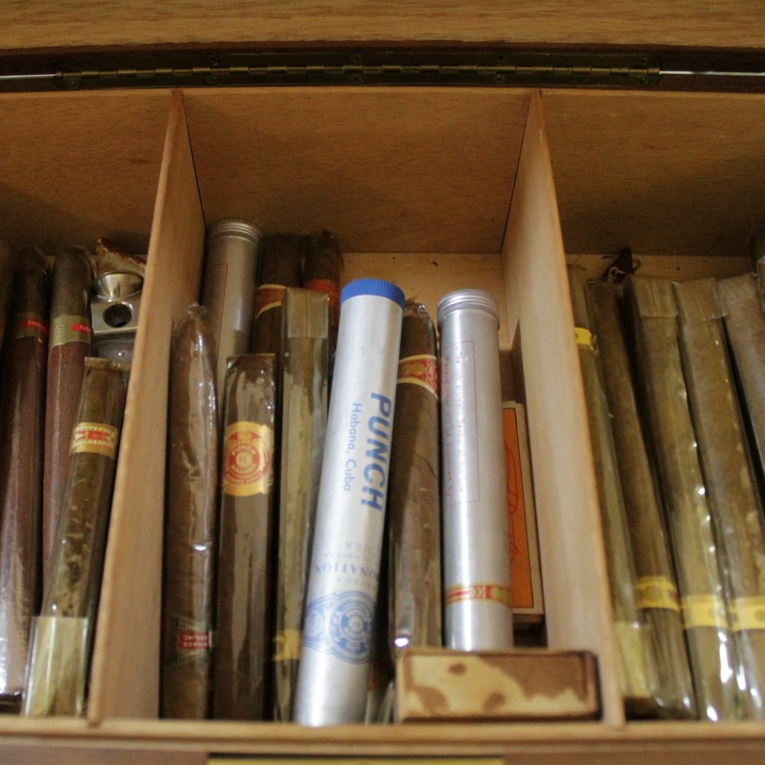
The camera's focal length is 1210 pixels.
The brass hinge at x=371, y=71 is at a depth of 44.4 centimetres.
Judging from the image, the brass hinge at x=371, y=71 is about 22.3 centimetres long.
